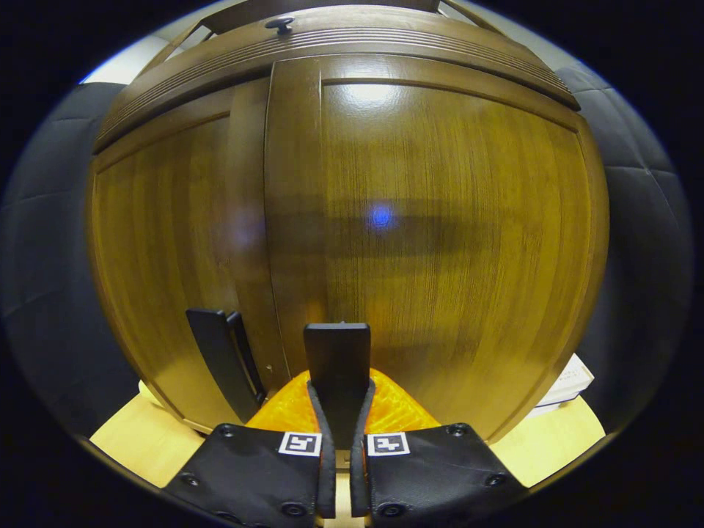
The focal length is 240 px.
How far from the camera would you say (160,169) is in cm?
12.8

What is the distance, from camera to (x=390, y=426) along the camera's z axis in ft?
0.231

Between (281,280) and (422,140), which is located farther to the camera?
(281,280)

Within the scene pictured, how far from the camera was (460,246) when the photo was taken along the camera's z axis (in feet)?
0.414

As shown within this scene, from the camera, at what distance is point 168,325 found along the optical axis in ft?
0.525

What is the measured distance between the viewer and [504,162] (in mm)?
111

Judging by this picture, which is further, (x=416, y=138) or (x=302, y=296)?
(x=302, y=296)

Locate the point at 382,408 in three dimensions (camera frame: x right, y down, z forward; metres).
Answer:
(0.014, 0.072, 0.085)

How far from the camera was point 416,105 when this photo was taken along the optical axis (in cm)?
10.6

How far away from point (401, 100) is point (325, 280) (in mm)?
134

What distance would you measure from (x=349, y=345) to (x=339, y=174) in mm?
101

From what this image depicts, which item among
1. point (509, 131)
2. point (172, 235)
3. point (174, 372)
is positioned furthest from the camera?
point (174, 372)

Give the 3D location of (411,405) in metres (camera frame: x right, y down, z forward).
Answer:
(0.027, 0.071, 0.085)

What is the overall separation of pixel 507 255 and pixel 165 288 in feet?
0.837

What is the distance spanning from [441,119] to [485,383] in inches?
8.89

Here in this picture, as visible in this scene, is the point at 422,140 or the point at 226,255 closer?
the point at 422,140

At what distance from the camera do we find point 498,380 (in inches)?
5.95

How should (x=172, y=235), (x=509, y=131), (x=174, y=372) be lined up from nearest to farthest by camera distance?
(x=509, y=131)
(x=172, y=235)
(x=174, y=372)

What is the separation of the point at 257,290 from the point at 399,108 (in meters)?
0.156

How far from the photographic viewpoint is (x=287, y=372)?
0.521ft

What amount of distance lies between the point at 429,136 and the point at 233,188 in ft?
0.399

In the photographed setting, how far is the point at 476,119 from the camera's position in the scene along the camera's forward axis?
0.343 feet

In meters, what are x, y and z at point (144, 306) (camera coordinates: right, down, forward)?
(-0.199, 0.045, 0.157)
